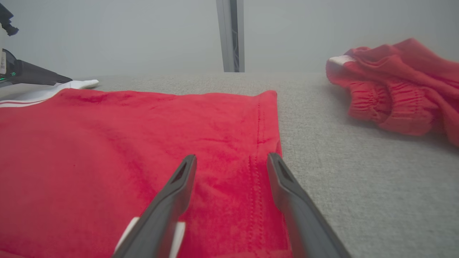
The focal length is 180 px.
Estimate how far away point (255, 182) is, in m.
0.116
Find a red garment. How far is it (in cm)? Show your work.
Position in the image: (400, 81)
Edge pixels: (387, 129), (407, 40)
Size in pixels = sqrt((407 - 387)**2 + (129 - 40)**2) = 91 px
Actual size ~ 6.6 cm
Distance = focal length * actual size / size in pixels = 180 * 6.6 / 91 = 13.1 cm
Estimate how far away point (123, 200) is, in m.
0.114
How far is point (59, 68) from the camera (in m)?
0.667
